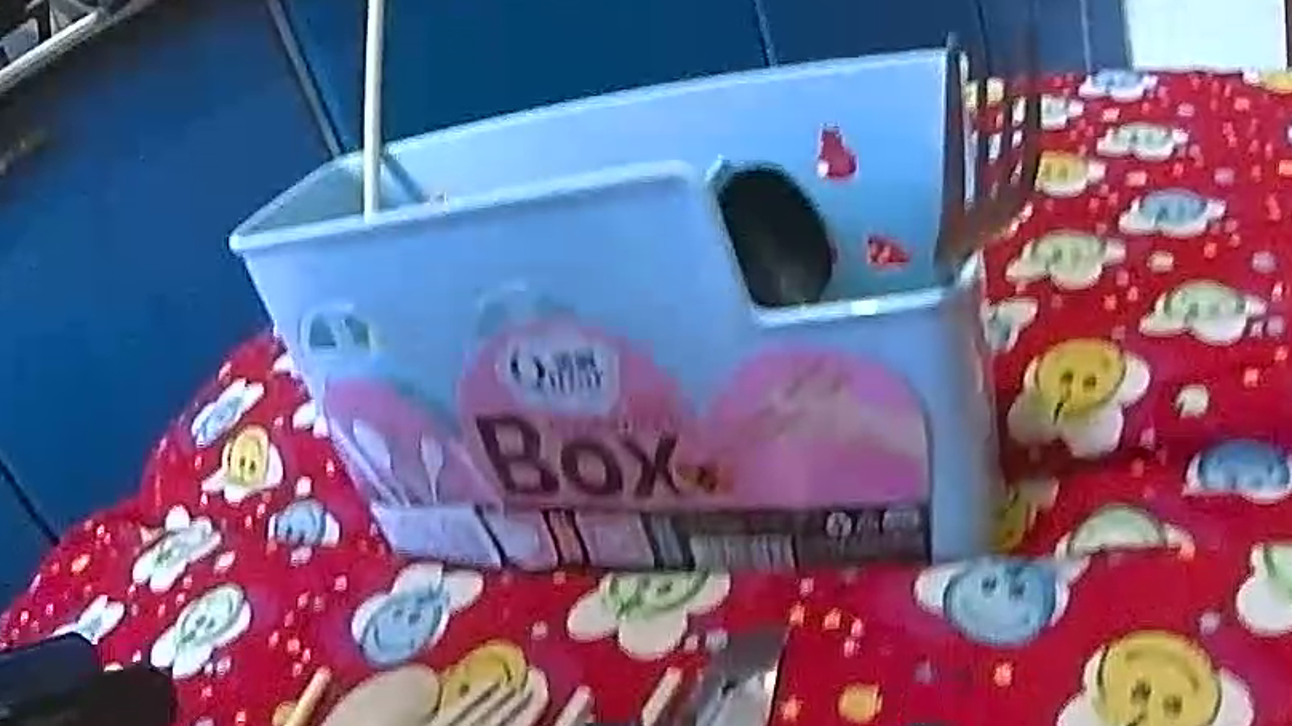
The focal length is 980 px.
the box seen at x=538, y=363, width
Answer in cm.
Approximately 13 cm.
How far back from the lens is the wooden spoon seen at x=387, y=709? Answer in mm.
Approximately 235 mm.
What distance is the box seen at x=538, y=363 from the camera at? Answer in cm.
Approximately 22 cm.
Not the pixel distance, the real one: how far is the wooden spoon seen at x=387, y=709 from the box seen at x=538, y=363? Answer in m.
Approximately 0.10 m.
